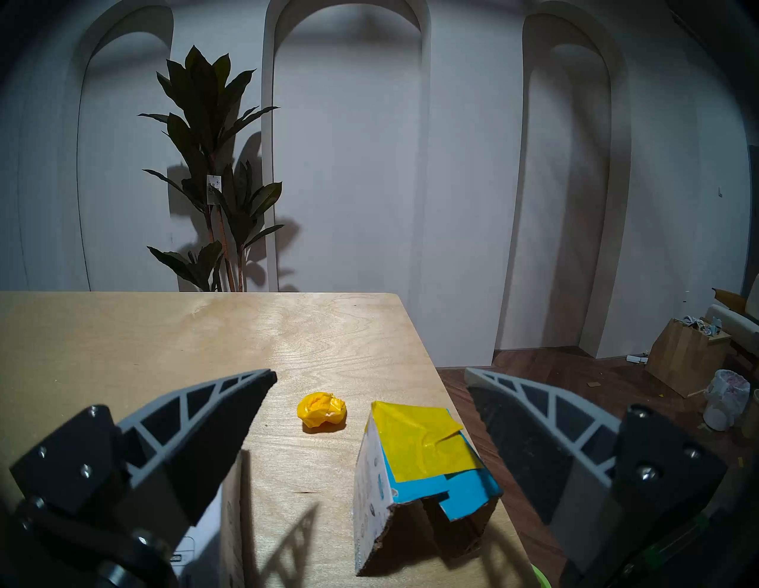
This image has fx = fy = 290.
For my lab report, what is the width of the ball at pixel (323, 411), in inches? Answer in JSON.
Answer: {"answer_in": 1.0}
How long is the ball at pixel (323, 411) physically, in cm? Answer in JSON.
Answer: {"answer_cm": 3.5}
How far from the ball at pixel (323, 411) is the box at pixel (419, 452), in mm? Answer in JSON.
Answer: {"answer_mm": 103}
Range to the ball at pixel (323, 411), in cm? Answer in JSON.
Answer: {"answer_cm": 20.2}
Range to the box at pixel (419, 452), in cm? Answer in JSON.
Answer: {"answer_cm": 11.8}
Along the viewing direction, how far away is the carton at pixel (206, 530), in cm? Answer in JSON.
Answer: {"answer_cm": 9.2}
